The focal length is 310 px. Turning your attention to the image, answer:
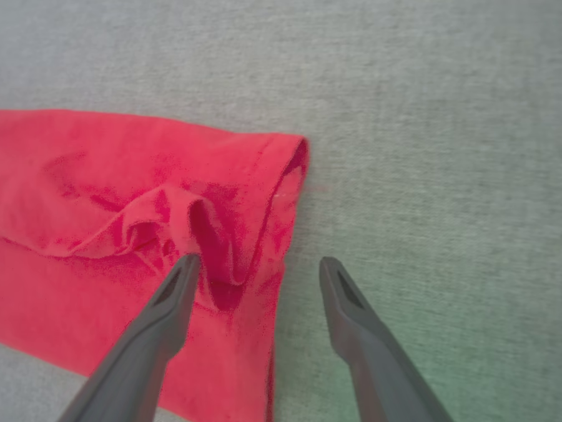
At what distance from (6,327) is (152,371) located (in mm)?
153

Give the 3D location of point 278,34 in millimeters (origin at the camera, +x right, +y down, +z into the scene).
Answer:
(-1, -89, 155)

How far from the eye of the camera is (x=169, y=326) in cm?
7.5

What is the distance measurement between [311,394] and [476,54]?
15.4cm

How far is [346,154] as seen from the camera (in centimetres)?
13.5

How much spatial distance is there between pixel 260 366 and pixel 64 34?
0.796 ft

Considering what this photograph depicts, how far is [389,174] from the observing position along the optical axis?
5.10 inches

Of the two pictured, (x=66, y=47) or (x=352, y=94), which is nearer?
(x=352, y=94)

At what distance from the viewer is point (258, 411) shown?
0.12 m

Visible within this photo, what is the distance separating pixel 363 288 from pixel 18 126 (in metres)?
0.20

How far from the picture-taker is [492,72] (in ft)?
0.43

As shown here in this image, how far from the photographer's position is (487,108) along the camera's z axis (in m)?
0.13

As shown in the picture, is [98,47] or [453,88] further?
[98,47]

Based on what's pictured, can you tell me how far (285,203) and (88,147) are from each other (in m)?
0.10

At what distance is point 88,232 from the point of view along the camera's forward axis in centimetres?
13.5

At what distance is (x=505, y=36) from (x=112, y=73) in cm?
19.9

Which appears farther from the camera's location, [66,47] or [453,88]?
[66,47]

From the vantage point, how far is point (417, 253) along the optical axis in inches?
4.80

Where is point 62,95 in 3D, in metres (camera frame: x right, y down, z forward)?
(-0.138, -0.073, 0.181)

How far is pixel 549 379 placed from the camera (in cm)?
10.7

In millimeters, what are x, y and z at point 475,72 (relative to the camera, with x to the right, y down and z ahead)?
(80, -57, 132)
